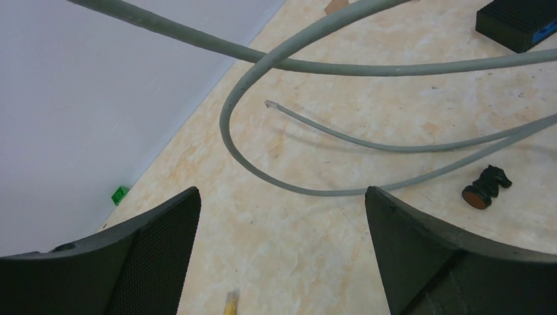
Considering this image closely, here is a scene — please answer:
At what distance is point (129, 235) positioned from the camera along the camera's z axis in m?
0.08

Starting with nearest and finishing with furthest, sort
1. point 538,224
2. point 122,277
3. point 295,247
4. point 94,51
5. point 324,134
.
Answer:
point 122,277 → point 538,224 → point 295,247 → point 324,134 → point 94,51

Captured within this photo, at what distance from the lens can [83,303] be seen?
6.2 centimetres

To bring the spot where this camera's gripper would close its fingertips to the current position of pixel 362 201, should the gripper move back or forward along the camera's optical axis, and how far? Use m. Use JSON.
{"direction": "forward", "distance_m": 0.171}

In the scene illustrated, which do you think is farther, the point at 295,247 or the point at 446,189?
the point at 295,247

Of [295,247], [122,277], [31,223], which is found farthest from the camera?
[31,223]

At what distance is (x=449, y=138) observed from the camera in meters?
0.30

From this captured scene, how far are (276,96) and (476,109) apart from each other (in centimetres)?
28.9

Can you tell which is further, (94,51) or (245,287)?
(94,51)

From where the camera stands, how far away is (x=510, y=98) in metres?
0.29

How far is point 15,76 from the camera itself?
429 mm

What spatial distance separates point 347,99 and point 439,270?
0.34 metres

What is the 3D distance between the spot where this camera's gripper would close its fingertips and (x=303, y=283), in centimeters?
20.2

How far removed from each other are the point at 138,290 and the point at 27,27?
52.3 centimetres

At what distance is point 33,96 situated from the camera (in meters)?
0.45

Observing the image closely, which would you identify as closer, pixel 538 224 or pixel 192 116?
pixel 538 224

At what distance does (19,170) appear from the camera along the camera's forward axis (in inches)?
18.94

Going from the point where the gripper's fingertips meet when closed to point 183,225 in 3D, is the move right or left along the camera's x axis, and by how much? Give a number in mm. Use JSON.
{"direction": "left", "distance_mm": 43}

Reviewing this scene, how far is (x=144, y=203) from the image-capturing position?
0.53 m

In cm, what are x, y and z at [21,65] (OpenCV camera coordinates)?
(-39.9, -14.0, 42.8)

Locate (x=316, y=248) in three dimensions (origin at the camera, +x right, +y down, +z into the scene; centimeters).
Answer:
(3.8, 10.3, 32.3)

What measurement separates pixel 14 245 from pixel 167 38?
480 mm

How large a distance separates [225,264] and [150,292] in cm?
30.1

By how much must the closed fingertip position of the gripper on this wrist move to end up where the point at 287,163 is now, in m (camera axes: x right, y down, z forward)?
(0.006, -0.011, 0.253)

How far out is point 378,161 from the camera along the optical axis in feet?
1.09

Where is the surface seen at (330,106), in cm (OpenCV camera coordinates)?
(6.9, -7.4, 41.0)

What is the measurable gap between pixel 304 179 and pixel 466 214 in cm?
18.4
